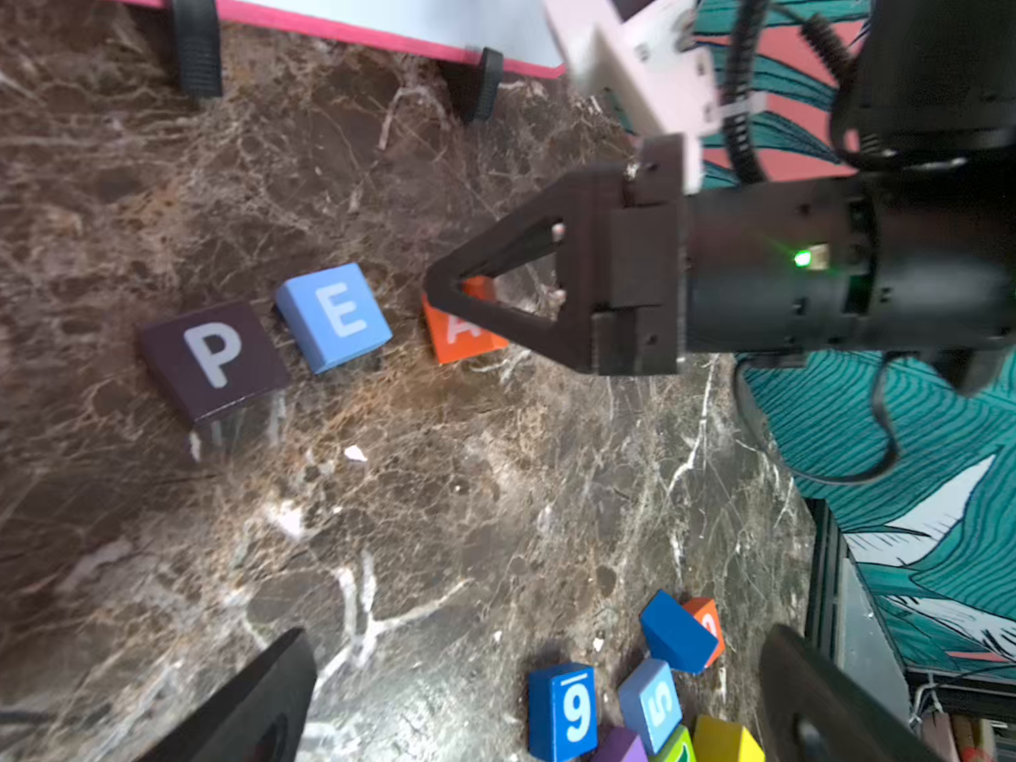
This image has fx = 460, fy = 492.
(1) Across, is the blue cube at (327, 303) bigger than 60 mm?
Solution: No
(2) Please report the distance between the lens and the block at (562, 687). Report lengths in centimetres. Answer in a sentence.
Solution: The z-distance from the camera to the block at (562, 687) is 19.6 cm.
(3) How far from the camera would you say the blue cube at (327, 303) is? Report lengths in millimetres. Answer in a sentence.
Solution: The blue cube at (327, 303) lies at roughly 163 mm from the camera.
